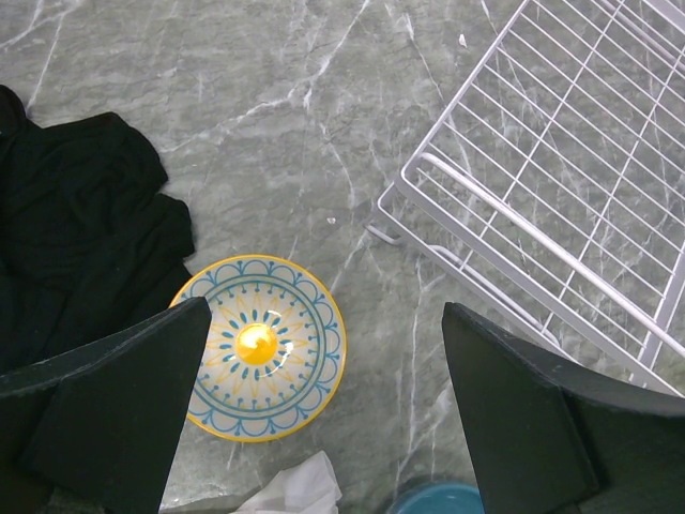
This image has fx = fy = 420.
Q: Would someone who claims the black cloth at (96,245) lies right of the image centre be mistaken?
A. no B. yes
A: B
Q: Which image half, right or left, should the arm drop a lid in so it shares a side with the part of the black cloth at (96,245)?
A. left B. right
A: A
